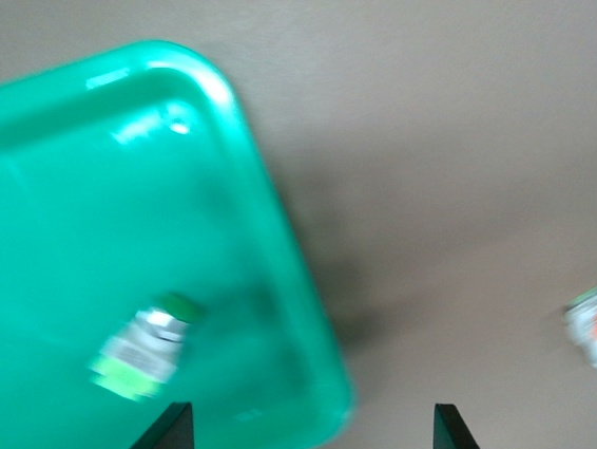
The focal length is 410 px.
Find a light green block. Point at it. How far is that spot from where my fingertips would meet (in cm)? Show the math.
Where the fingertips would meet: at (315, 412), depth ≈ 16.4 cm
Light green block: at (142, 349), depth ≈ 24.5 cm
Ahead = object depth − fingertip depth = 24.5 − 16.4 = 8.1 cm
Right of the fingertips ≈ -10.9 cm
Down from the fingertips ≈ -0.7 cm
Total distance = √(ahead² + right² + down²) = √(8.1² + (-10.9)² + (-0.7)²) = 13.6 cm
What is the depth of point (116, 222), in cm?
24.4
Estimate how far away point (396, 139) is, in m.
0.256
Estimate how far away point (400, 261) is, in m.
0.285
